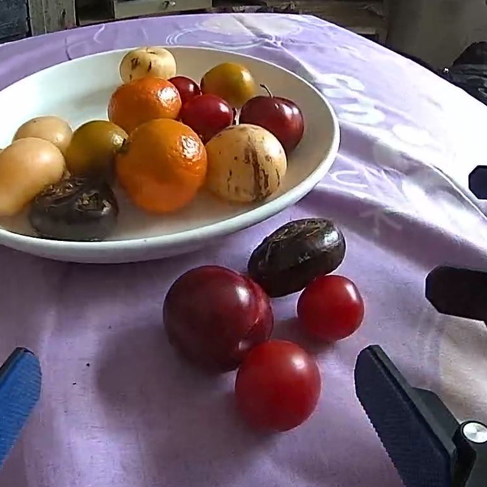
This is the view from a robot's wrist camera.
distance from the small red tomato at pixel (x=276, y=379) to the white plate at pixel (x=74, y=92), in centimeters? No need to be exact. 29
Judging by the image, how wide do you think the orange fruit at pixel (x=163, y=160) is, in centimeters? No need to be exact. 4
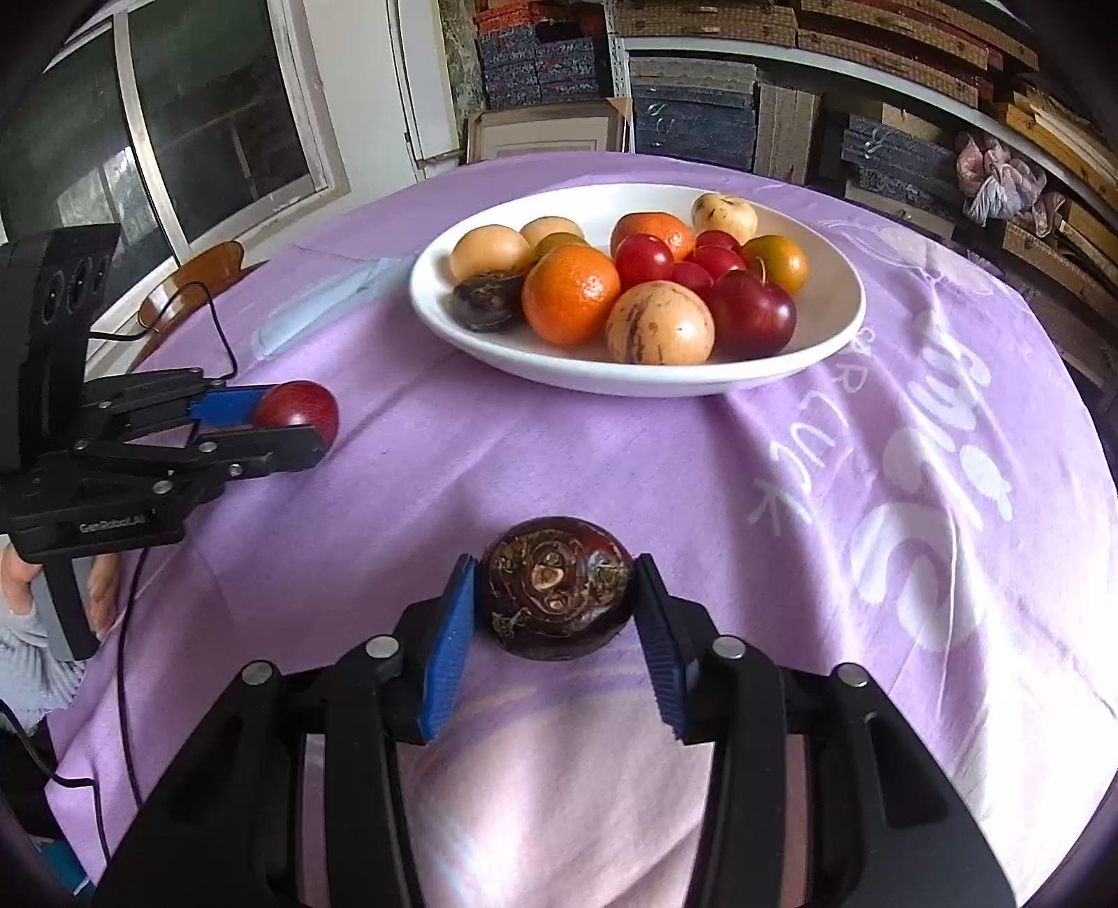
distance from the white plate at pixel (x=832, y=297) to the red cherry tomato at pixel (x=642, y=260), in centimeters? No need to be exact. 11
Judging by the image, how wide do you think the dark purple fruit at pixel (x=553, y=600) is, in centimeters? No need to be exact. 4
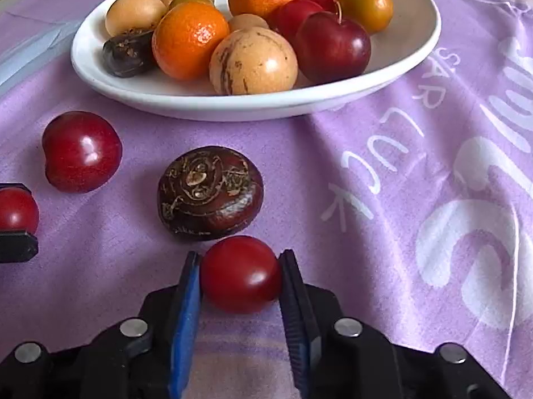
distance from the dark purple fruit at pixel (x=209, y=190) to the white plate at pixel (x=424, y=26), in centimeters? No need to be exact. 16
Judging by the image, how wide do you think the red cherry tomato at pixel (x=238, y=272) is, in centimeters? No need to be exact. 3
